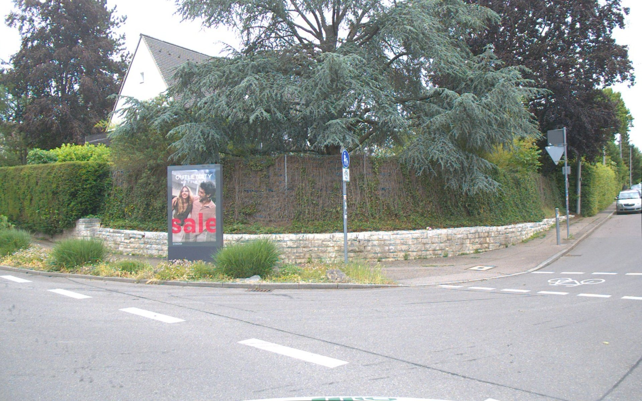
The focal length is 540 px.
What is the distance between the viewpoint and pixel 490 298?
9.13 meters

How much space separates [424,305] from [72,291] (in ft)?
21.5

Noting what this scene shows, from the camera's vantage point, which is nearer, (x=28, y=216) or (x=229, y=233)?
(x=229, y=233)

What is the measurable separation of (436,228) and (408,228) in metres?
1.00

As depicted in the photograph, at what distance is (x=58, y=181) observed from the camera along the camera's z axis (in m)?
19.2

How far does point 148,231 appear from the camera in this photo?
1716 cm

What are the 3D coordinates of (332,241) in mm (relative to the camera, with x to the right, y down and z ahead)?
(175, 1244, 15894)

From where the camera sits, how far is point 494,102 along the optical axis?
637 inches

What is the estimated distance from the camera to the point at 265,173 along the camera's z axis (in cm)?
1717

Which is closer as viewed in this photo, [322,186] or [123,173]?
[322,186]

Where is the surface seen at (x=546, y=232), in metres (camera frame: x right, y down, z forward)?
(9.78, 1.50, 23.93)

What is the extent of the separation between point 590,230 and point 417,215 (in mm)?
11402

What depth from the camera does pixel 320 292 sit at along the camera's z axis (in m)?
10.2

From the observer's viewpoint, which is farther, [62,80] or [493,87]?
[62,80]

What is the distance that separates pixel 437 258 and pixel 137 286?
29.8 feet

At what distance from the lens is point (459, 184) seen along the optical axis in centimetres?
1878

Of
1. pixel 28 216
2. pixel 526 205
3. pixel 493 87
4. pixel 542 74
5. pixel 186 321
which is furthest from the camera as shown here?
pixel 542 74

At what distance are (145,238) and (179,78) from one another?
4.87 meters

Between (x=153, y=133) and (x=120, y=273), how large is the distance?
5.78 meters

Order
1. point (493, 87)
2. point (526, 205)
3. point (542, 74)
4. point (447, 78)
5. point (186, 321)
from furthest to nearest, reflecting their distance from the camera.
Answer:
point (542, 74)
point (526, 205)
point (447, 78)
point (493, 87)
point (186, 321)

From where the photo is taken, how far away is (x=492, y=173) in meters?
21.2

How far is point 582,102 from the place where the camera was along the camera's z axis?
28.4 m

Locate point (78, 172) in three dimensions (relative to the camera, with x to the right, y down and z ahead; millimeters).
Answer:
(-8664, -839, 18891)
